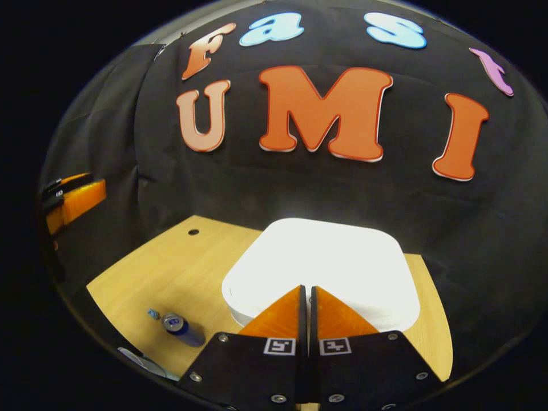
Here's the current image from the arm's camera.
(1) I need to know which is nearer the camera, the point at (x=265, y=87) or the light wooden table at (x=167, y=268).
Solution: The point at (x=265, y=87)
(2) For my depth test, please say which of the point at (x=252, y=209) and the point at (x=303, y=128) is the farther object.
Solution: The point at (x=252, y=209)
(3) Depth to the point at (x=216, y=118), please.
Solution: Around 530 millimetres
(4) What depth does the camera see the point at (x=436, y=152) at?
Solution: Around 302 millimetres
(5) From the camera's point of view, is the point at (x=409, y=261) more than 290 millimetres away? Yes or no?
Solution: Yes
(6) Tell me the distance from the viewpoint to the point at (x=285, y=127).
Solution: Around 453 millimetres
